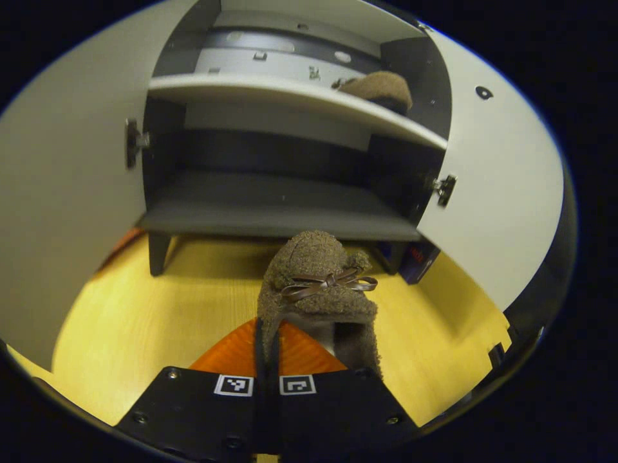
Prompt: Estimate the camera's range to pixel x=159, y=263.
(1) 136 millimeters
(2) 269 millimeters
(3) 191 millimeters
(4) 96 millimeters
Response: 2

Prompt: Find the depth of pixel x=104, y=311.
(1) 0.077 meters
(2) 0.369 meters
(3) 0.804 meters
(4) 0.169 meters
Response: 4

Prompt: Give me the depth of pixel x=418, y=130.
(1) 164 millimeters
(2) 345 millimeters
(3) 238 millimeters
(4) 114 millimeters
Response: 3

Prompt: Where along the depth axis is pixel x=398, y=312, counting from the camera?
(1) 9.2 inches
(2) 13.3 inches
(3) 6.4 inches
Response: 2

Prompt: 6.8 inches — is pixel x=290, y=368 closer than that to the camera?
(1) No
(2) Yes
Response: 2

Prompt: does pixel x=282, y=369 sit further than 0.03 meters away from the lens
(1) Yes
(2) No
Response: 1

